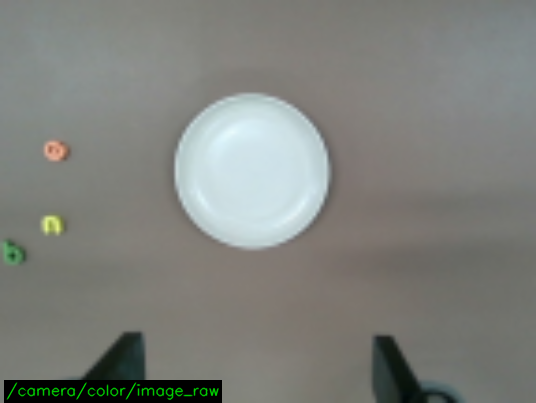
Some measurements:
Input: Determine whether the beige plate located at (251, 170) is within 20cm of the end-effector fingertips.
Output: nope
